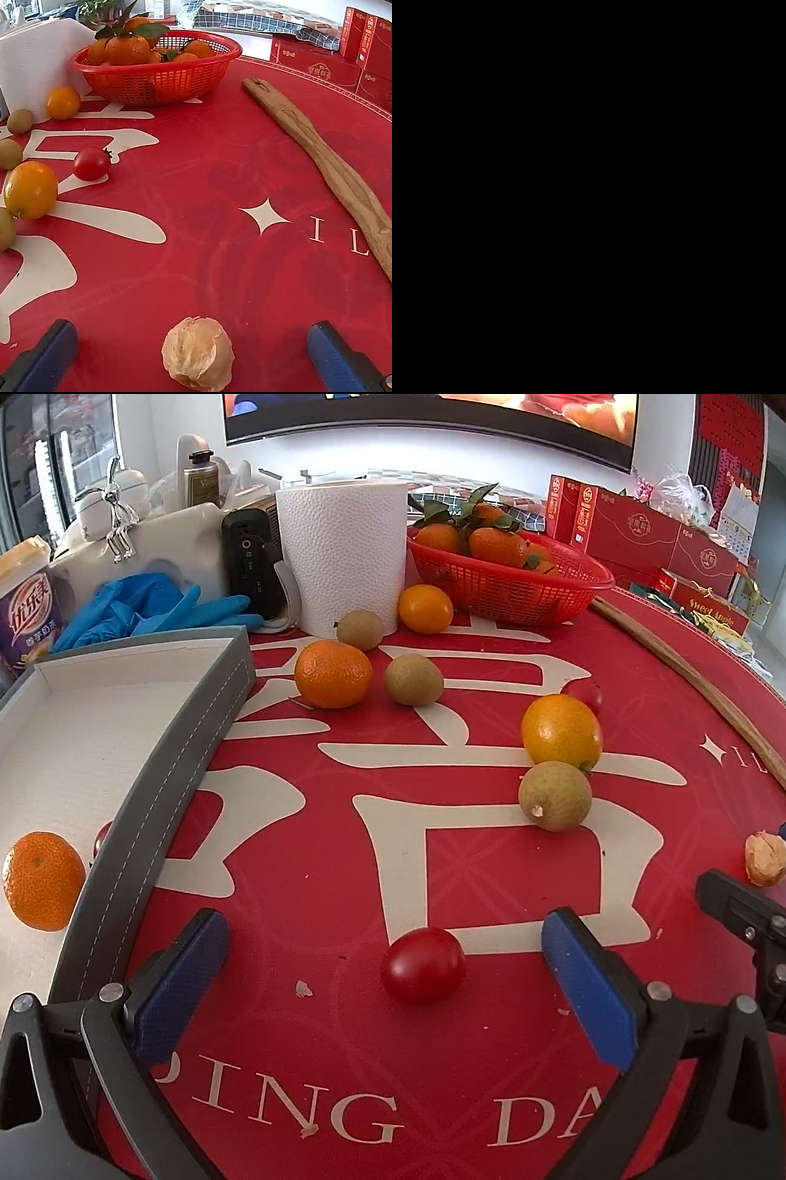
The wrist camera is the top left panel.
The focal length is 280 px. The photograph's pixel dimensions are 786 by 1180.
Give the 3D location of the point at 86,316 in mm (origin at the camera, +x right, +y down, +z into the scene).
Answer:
(-50, 52, 108)

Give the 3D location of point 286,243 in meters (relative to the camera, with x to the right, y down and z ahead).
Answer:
(0.048, 0.024, 0.139)

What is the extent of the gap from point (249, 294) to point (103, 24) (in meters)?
0.281

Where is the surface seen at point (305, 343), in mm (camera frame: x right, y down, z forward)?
(48, 62, 100)

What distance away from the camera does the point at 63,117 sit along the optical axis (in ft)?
0.744

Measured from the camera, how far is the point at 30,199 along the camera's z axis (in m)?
0.132

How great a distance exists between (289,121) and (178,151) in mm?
99

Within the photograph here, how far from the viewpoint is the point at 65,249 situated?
0.134 meters

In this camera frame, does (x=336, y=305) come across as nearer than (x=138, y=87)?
Yes

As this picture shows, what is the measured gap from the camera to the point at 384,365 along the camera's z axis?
88 mm

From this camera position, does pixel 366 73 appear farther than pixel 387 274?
Yes

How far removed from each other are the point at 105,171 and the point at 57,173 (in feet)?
0.141

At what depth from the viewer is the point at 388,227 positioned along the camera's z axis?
0.138 m

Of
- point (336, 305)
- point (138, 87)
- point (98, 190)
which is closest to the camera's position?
point (336, 305)

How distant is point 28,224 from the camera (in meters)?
0.146

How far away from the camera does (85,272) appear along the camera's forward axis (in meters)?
0.124

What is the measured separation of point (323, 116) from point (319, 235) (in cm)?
16.1

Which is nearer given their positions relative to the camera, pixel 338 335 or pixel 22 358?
pixel 22 358

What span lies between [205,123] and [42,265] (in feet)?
0.533

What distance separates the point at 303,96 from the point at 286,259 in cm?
22.4

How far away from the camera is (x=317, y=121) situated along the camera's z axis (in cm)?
24.1

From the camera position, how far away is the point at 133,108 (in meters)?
0.245

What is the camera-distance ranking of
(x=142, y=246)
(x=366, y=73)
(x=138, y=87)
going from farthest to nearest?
(x=366, y=73), (x=138, y=87), (x=142, y=246)
